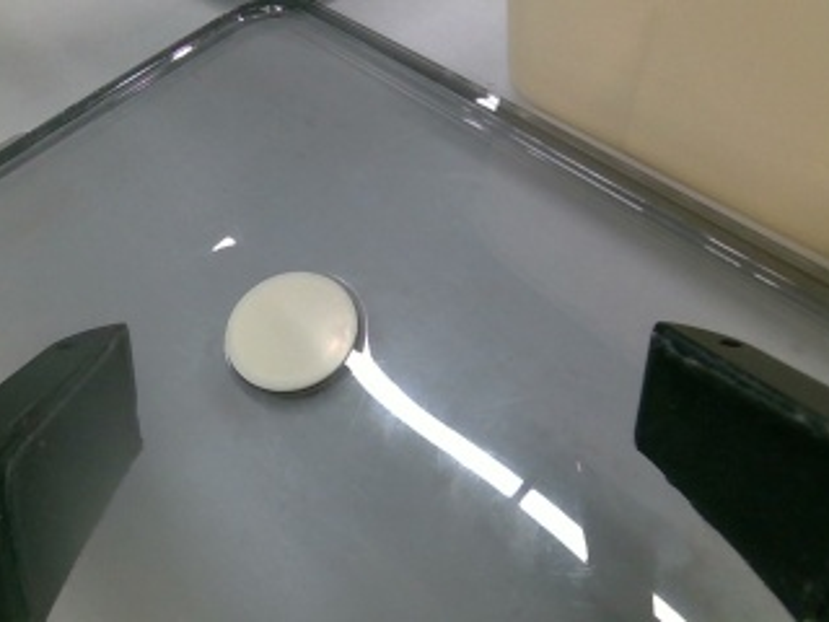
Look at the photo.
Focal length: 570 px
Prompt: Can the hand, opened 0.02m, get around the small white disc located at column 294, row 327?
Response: no

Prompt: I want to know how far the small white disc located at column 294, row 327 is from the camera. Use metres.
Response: 0.147m

